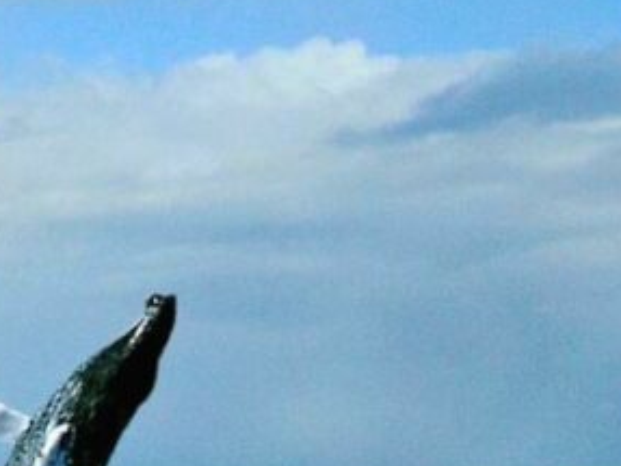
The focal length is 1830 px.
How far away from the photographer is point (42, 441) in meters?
32.1

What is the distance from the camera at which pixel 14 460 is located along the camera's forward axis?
3311 centimetres

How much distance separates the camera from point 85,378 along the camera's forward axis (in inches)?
1233

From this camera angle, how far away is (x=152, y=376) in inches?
1245
